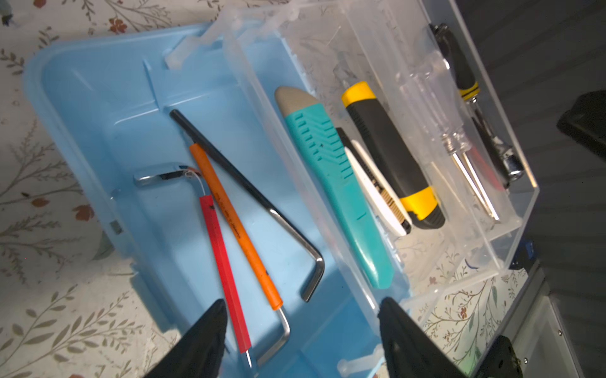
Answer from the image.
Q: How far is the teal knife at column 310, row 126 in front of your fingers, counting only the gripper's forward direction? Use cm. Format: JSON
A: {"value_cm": 9.0}
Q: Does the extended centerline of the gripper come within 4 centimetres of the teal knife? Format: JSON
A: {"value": false}
